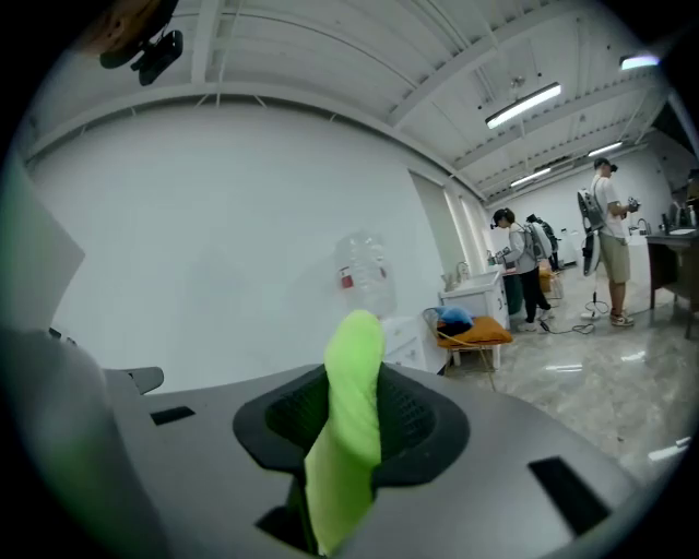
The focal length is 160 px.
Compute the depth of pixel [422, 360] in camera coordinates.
0.84 meters.

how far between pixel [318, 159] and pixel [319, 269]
0.87 meters.

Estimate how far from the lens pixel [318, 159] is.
1.08 meters.

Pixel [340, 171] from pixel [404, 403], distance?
1.46 meters.

